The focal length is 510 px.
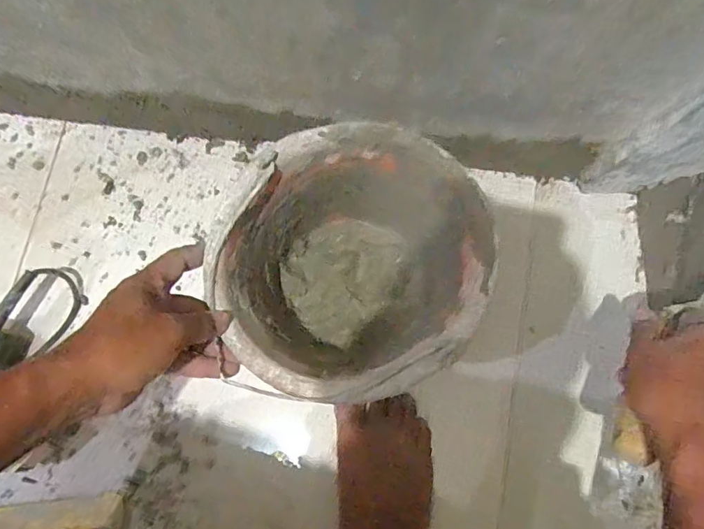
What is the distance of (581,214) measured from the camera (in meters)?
0.612

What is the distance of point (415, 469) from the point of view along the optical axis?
53.4 cm

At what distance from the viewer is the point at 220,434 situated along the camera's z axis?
576mm

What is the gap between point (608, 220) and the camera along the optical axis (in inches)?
23.98

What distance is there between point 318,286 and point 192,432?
0.715ft

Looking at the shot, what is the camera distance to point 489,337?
60.7 cm

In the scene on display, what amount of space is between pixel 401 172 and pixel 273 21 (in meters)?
0.176

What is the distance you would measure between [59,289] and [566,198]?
61.5 centimetres

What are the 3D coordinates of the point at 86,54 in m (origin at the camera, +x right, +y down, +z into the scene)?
(-0.265, -0.209, 0.506)

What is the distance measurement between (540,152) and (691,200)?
0.170 m

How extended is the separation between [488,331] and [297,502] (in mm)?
294

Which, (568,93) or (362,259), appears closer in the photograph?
(568,93)

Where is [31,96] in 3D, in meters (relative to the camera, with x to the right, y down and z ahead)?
(-0.382, -0.201, 0.604)

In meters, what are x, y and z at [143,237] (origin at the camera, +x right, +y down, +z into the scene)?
(-0.251, -0.032, 0.610)

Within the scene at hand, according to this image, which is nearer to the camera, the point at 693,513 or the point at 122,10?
the point at 693,513

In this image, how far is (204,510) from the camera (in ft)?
1.836

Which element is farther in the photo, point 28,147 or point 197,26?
point 28,147

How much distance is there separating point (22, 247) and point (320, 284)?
36.5 cm

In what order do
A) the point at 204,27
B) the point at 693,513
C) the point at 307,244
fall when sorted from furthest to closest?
the point at 307,244 → the point at 204,27 → the point at 693,513

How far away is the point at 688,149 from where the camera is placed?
49.6cm

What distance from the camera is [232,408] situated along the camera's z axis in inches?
22.84

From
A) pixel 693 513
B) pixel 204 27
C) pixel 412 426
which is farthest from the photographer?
pixel 412 426

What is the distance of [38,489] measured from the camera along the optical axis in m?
0.552
